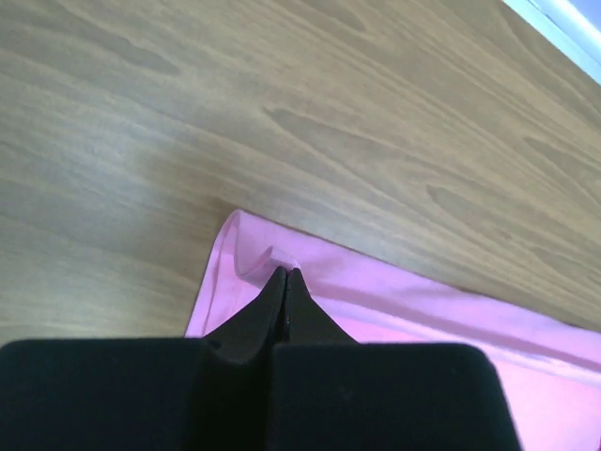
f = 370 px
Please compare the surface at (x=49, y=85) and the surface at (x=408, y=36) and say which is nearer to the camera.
surface at (x=49, y=85)
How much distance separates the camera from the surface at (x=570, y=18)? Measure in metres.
0.270
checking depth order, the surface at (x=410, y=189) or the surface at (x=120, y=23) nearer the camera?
surface at (x=120, y=23)
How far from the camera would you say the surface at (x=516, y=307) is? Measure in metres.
0.294
